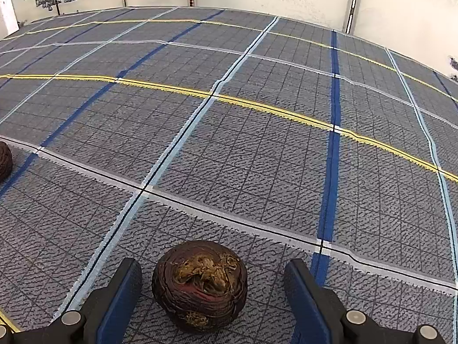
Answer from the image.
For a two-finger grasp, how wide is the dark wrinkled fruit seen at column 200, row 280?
That'd be about 1.4 inches.
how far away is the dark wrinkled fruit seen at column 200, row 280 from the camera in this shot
The dark wrinkled fruit seen at column 200, row 280 sits about 3.8 inches away.
